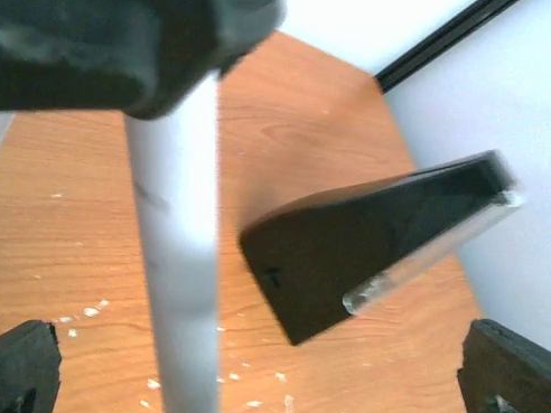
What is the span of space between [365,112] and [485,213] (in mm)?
437

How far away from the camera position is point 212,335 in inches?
3.32

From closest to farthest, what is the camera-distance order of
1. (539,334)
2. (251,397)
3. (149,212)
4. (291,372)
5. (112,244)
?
(149,212) → (112,244) → (251,397) → (291,372) → (539,334)

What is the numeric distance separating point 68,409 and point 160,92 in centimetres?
24.2

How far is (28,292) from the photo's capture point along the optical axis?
0.803 feet

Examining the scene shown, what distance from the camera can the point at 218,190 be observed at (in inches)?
15.30

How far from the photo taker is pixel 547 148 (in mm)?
646

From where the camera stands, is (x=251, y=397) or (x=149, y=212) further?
(x=251, y=397)

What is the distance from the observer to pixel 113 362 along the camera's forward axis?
262 millimetres

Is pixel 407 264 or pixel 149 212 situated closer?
pixel 149 212

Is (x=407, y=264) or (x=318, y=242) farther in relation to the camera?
(x=318, y=242)

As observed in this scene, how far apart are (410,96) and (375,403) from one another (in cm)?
56.1

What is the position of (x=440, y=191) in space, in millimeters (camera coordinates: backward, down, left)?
(-294, -10, -108)

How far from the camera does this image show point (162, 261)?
0.07m

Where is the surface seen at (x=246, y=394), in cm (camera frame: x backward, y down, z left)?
(-31.8, 13.5, 2.1)

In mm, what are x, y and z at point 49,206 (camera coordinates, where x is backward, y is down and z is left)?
(-275, 0, 146)

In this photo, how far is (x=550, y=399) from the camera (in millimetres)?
69

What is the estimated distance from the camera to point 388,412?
1.362 ft

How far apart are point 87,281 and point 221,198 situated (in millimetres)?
145

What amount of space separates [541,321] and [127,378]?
1.964 ft

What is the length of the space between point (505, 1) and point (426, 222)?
56.1 cm

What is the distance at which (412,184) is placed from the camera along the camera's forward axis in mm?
303

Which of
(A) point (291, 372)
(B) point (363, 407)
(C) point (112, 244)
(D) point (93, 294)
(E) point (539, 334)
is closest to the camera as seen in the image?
(D) point (93, 294)
